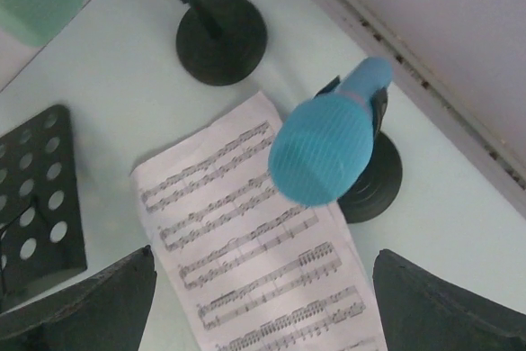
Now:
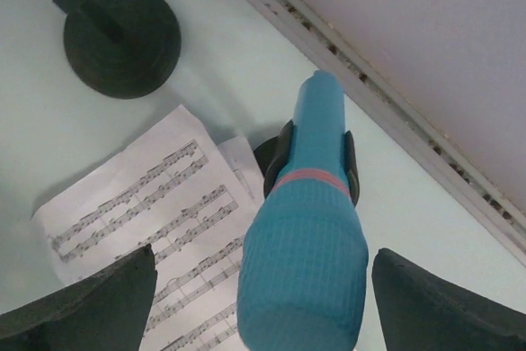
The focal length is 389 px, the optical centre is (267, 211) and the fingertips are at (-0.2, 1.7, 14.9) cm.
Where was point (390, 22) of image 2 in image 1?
[448, 29]
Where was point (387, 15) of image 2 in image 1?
[445, 23]
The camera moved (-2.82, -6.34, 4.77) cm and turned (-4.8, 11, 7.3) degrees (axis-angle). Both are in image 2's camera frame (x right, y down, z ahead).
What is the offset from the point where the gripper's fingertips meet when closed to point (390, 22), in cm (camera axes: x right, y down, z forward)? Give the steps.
Match in image 1: (448, 29)
Lens distortion: small
Corrected for the turn = (448, 29) rotated by (4.8, -11, -7.3) degrees = (344, -16)
Shift in x = 344 - 390 = -46 px
Pixels from centre = 344 - 267 = 77 px
Depth = (focal length * move right - pixels from centre * move ahead) / shift = (389 * (-2.82) - 77 * 4.77) / (-46) = (-1096.98 - 367.29) / (-46) = -1464.27 / (-46) = 31.8 cm
Right of the camera ≈ 10.1 cm
Down from the camera ≈ -15.6 cm
From the fingertips = (right, down, depth) - fingertips = (10.1, -15.6, 31.8) - (-0.2, 1.7, 14.9) = (10.3, -17.3, 16.9) cm
Between the fingers? no
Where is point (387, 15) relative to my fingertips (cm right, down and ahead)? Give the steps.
Match in image 1: (445, 23)
Lens distortion: small
Corrected for the turn = (445, 23) rotated by (4.8, -11, -7.3) degrees = (341, -22)
Shift in x = 341 - 387 = -46 px
Pixels from centre = 341 - 267 = 74 px
Depth = (focal length * move right - pixels from centre * move ahead) / shift = (389 * (-2.82) - 74 * 4.77) / (-46) = (-1096.98 - 352.98) / (-46) = -1449.96 / (-46) = 31.5 cm
Right of the camera ≈ 9.8 cm
Down from the camera ≈ -16.0 cm
From the fingertips = (right, down, depth) - fingertips = (9.8, -16.0, 31.5) - (-0.2, 1.7, 14.9) = (10.0, -17.7, 16.6) cm
Between the fingers? no
